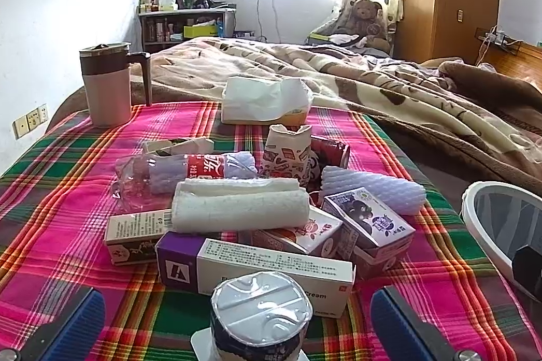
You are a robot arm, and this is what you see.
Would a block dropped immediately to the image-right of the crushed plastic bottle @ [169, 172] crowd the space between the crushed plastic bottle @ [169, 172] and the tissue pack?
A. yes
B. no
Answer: A.
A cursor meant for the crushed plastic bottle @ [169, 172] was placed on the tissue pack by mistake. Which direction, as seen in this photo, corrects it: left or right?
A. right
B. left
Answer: B.
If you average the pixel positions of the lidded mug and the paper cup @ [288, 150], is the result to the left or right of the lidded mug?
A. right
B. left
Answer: A.
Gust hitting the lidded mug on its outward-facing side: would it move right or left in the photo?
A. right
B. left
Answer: A.
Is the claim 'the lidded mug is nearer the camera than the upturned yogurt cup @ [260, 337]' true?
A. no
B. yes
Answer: A.
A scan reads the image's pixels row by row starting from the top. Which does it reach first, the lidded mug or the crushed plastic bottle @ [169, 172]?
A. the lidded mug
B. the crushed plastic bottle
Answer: A.
